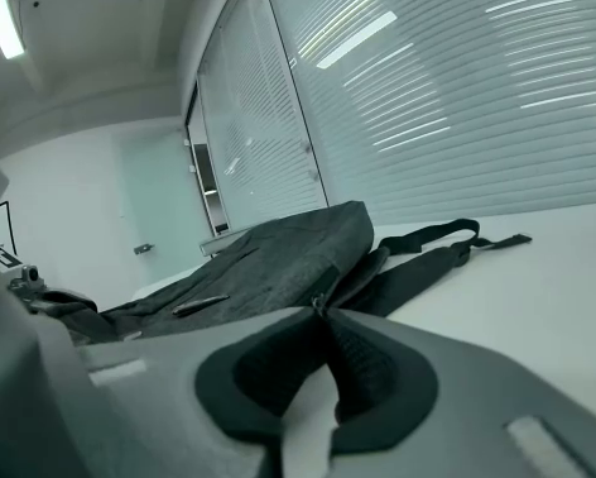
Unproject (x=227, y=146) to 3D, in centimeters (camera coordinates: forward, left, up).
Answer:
(113.4, 47.1, 59.1)

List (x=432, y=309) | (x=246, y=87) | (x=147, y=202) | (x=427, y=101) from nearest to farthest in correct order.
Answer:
(x=432, y=309) → (x=427, y=101) → (x=246, y=87) → (x=147, y=202)

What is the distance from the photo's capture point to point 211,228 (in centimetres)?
223.2

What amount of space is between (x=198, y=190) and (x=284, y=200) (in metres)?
1.800

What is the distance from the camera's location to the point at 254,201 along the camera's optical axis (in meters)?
1.057

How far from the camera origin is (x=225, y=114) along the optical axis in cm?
104.6

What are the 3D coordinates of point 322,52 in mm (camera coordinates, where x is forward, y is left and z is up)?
(411, -57, 554)

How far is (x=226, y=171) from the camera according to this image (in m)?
1.260

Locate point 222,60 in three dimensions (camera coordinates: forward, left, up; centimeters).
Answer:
(89.9, 53.1, 112.7)

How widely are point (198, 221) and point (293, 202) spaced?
5.925ft

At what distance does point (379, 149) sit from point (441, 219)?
8.94 inches

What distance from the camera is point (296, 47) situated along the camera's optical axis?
18.49 inches

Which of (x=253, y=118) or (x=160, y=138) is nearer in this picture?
(x=253, y=118)

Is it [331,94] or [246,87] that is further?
[246,87]

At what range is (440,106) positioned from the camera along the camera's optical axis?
26.8cm

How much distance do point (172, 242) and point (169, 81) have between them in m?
2.122

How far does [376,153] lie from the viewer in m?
0.425

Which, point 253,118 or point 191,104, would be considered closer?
point 253,118

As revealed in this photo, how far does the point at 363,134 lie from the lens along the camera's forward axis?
43.3cm

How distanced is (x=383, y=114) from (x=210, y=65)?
1.541 meters

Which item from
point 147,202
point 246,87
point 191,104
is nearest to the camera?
point 246,87

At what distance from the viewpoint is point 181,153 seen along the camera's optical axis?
2.013 meters

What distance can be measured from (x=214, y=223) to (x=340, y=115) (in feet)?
7.137
